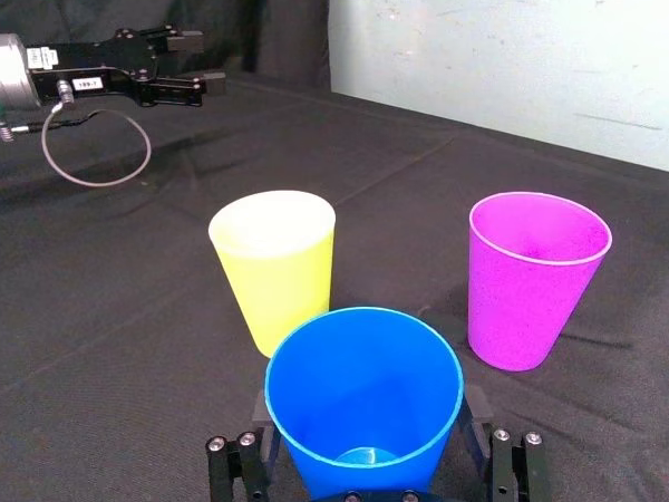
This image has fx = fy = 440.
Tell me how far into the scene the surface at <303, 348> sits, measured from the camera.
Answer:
16.6 cm
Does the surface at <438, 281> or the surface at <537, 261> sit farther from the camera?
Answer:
the surface at <438, 281>
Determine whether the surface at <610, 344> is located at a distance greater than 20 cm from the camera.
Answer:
yes
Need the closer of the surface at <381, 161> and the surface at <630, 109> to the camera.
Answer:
the surface at <381, 161>
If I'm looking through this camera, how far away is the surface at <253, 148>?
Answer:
52.4 cm
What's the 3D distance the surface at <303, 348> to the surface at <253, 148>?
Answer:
40.0 cm
